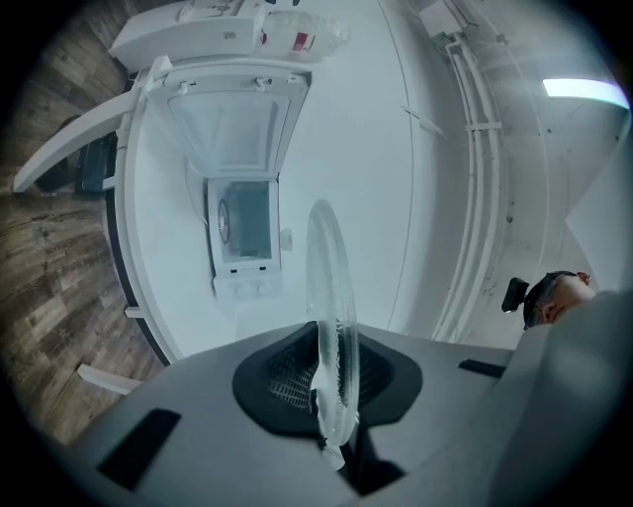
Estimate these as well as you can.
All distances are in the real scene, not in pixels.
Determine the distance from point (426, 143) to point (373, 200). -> 96.5 cm
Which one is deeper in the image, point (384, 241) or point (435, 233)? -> Point (435, 233)
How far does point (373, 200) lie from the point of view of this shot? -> 98.1 cm
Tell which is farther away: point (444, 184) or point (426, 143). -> Point (444, 184)
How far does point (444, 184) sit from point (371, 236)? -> 120.4 cm
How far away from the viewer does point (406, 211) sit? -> 113.2 cm
